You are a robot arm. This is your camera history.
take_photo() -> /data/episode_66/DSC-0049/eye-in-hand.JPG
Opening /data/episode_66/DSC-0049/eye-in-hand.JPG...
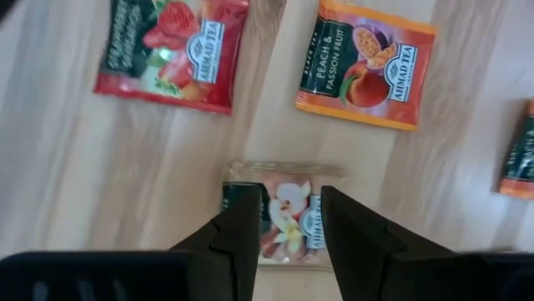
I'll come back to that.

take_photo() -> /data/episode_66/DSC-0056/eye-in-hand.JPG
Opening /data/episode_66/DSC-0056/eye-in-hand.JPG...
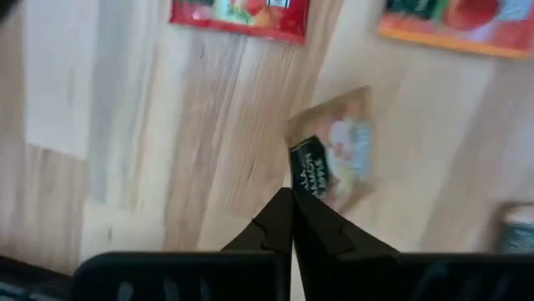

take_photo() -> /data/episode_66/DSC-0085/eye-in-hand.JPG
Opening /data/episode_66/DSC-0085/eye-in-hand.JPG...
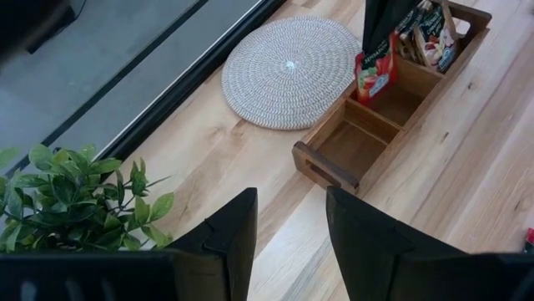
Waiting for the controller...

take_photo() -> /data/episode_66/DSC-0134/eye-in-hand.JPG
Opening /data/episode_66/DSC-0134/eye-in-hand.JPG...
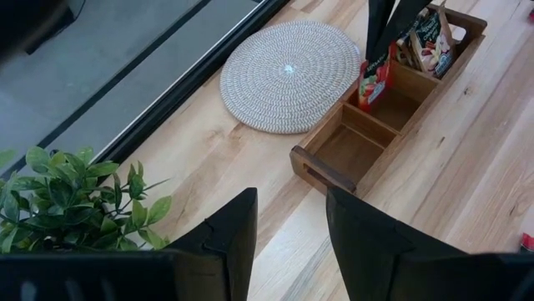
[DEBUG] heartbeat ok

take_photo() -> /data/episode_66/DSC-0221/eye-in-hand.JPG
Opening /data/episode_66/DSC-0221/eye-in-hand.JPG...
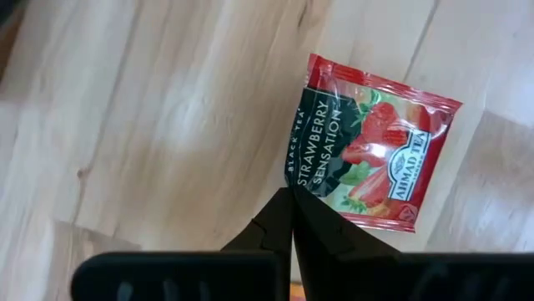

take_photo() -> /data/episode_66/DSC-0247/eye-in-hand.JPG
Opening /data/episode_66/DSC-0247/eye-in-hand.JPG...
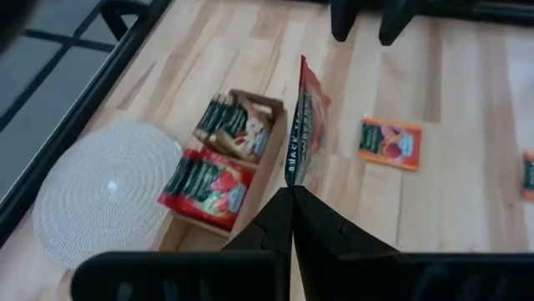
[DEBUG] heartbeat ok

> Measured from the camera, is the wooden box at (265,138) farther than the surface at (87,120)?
No
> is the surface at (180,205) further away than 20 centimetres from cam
Yes
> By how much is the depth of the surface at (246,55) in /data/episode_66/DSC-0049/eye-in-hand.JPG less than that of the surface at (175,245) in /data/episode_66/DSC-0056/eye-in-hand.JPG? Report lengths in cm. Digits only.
5.1
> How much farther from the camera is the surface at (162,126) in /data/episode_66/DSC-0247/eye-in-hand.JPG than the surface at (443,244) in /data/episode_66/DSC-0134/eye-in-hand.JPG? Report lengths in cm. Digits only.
32.8
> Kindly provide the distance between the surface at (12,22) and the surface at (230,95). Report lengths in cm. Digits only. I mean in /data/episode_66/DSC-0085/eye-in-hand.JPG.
260.1
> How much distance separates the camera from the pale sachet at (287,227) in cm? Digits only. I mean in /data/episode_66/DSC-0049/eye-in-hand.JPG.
16.5
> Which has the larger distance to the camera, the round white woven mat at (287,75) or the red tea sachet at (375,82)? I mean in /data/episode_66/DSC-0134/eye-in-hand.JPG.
round white woven mat
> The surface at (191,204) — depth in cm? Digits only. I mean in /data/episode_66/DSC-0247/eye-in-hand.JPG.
27.3
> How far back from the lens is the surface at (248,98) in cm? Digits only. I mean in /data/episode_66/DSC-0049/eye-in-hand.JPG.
15.7
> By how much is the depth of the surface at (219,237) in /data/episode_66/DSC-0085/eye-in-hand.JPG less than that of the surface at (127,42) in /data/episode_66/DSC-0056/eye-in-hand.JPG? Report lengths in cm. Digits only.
9.7
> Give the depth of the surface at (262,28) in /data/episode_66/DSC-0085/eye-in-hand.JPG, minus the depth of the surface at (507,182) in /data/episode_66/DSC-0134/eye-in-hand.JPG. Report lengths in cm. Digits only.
15.0
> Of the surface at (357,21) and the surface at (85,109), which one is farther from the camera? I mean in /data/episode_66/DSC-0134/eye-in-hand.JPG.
surface at (85,109)
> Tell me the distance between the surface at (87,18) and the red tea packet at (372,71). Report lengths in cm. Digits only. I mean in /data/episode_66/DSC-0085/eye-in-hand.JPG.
261.5
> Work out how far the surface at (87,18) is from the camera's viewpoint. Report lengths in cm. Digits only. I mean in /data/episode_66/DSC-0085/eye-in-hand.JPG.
213.4
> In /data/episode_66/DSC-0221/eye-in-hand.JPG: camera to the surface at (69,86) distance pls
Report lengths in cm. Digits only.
11.5
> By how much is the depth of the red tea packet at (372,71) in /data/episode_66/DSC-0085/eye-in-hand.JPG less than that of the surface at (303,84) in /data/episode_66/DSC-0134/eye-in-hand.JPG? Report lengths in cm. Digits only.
8.5
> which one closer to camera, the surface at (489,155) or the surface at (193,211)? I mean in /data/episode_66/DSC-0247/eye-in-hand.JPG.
surface at (193,211)
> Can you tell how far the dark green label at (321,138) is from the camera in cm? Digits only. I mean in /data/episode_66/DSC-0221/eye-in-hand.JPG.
11.7
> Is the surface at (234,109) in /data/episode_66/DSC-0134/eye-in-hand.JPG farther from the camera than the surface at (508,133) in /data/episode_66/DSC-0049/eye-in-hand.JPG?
Yes
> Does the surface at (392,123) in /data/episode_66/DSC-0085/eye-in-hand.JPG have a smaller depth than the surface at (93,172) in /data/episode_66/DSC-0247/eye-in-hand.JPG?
Yes
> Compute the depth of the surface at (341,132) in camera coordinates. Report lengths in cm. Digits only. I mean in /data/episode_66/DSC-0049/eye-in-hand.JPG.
16.5
